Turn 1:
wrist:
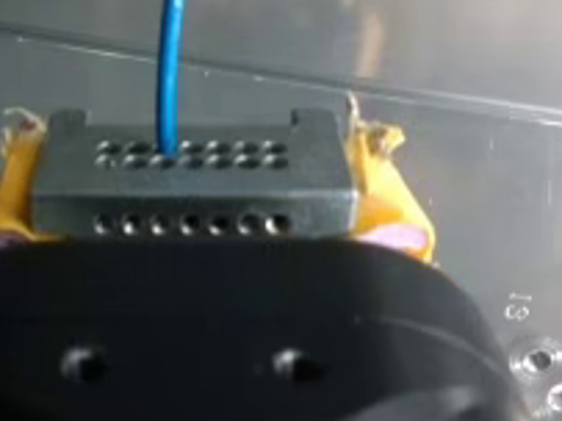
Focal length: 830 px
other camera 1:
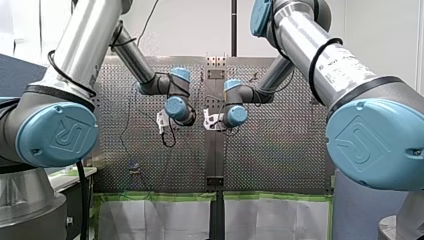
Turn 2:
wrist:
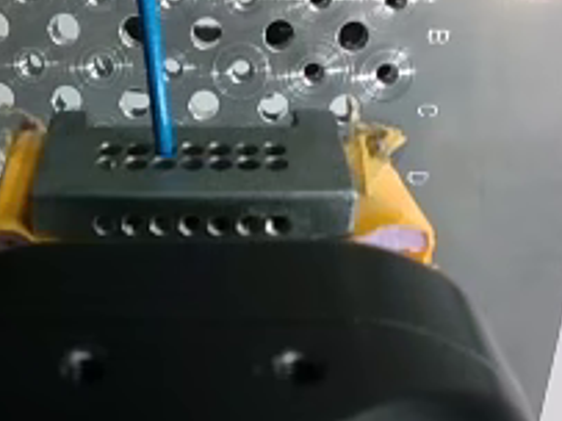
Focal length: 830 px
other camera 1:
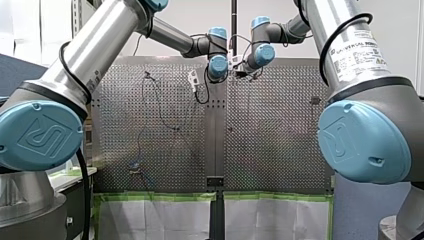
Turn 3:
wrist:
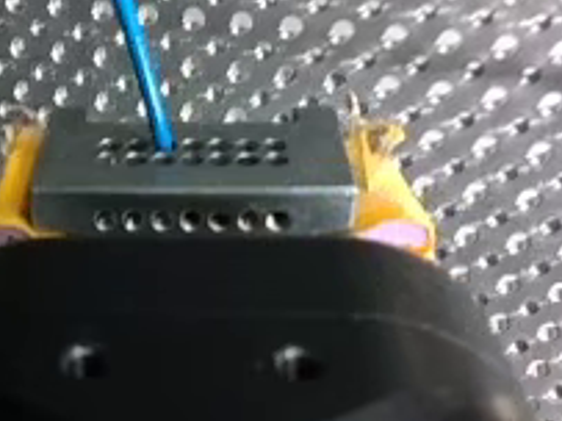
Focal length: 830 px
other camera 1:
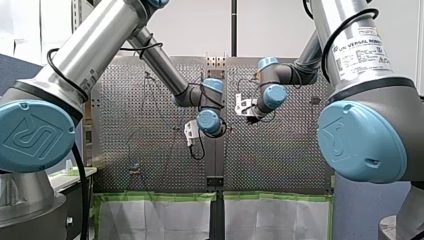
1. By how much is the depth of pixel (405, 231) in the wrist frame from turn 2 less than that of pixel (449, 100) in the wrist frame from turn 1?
112 millimeters
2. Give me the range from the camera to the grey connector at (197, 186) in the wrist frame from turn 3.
110 millimeters
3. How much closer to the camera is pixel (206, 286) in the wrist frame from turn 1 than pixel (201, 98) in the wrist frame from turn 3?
279 millimeters
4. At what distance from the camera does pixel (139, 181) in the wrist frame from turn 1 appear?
111 millimeters
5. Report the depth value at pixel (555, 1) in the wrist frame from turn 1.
219 millimeters
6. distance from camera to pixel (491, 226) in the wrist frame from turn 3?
359 millimeters
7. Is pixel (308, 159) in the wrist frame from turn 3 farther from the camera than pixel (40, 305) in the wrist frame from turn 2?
Yes
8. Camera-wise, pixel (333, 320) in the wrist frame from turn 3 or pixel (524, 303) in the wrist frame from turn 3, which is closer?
Pixel (333, 320) in the wrist frame from turn 3
